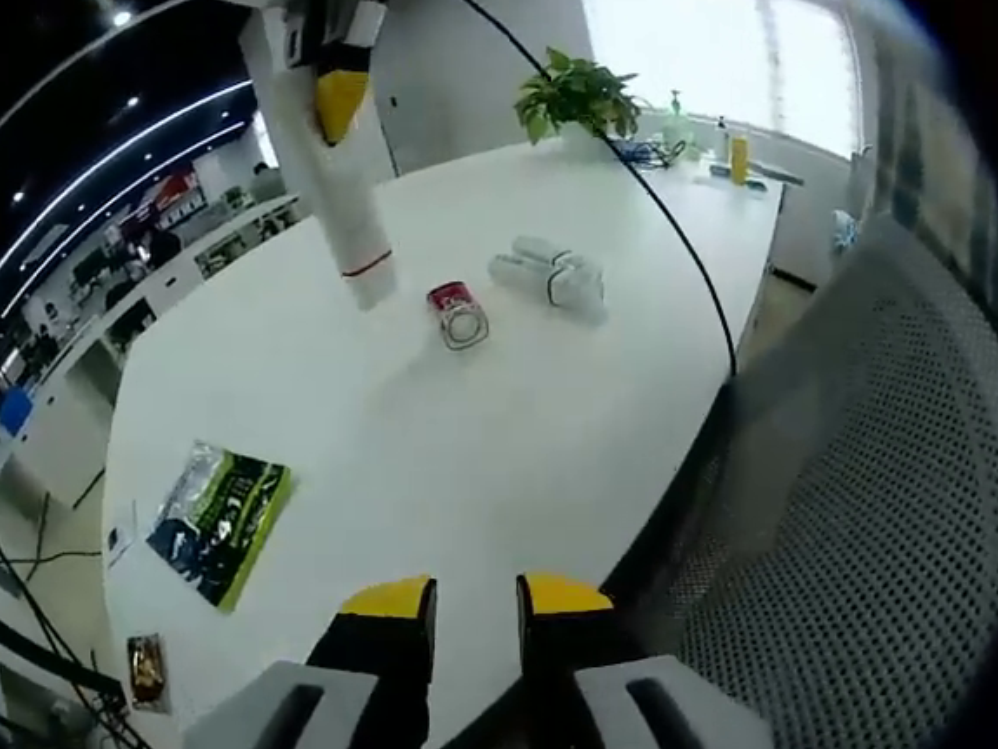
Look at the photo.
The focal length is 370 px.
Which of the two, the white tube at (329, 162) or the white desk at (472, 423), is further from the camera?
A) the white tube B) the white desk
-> B
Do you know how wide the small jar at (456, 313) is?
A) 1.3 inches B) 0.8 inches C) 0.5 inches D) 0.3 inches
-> A
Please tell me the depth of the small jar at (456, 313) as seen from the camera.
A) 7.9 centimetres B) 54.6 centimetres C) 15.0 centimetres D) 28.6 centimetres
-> D
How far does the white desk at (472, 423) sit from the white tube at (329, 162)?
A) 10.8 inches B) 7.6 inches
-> B
